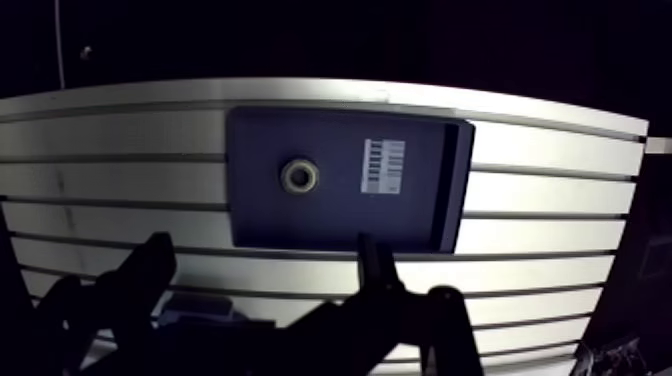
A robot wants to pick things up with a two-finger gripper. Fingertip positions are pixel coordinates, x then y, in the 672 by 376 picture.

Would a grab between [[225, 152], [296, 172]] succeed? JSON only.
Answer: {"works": false, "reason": "blocked"}

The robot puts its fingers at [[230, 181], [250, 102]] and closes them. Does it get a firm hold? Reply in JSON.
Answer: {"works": false, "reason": "misses"}

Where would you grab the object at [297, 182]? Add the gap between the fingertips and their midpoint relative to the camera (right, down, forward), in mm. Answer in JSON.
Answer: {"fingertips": [[272, 168], [330, 180]], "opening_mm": 53, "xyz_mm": [-28, -21, 342]}

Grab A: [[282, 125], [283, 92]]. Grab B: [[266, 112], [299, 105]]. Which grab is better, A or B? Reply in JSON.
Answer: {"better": "A", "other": "too_narrow"}

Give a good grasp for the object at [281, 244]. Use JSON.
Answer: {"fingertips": [[222, 176], [249, 178]]}

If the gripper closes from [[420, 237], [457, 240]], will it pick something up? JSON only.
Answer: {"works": false, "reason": "off_balance"}

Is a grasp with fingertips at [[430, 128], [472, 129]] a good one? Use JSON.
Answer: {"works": false, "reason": "off_balance"}

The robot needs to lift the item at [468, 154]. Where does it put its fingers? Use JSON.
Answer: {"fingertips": [[428, 189], [469, 191]]}

